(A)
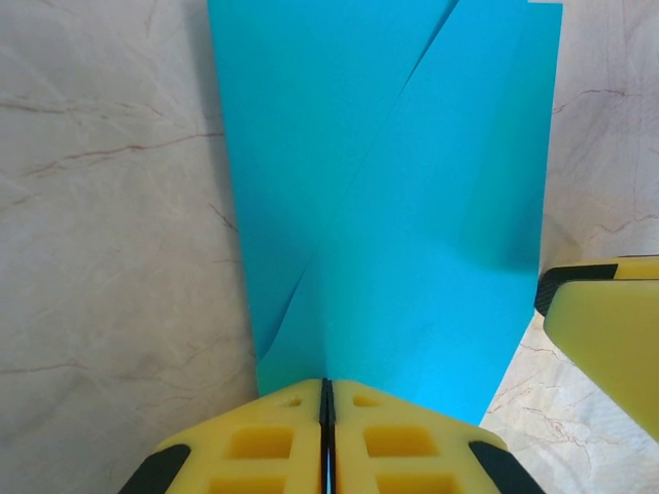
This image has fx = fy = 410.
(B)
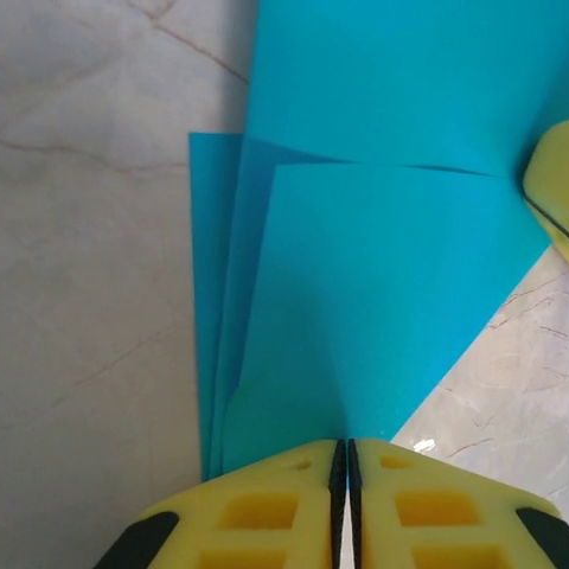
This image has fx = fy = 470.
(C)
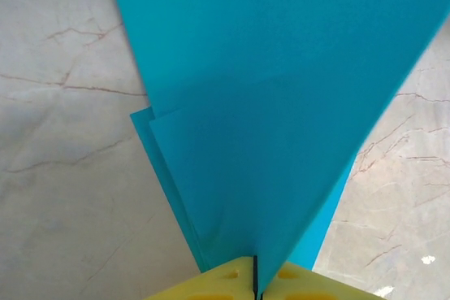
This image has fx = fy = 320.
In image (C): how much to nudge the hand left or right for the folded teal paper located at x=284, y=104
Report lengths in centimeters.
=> right by 0.8
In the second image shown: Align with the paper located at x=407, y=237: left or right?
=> right
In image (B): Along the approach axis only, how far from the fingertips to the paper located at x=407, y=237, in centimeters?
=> 1.3
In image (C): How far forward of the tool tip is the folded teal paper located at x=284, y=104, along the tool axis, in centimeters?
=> 2.3
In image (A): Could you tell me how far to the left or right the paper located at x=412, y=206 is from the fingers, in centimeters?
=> right by 2.0
